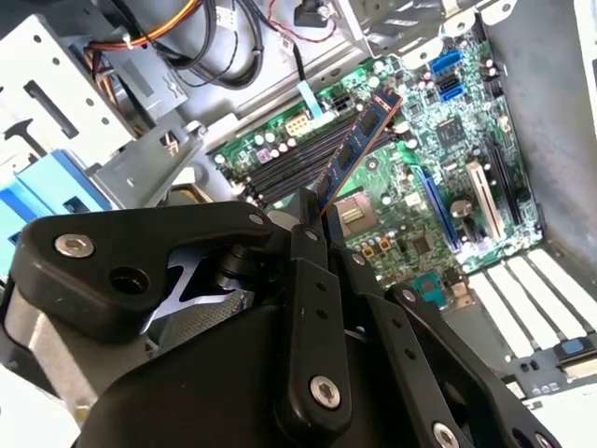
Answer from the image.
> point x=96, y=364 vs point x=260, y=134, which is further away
point x=260, y=134
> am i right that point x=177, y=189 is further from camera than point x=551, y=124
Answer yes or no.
yes
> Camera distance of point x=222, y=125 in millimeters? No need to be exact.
326
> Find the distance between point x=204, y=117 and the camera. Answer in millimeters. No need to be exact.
331
